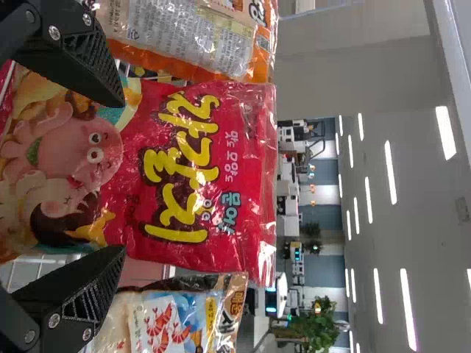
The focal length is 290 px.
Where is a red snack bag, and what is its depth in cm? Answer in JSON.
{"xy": [165, 176], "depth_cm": 19.9}
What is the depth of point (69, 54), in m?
0.106
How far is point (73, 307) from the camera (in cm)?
10.0
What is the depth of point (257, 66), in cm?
28.6
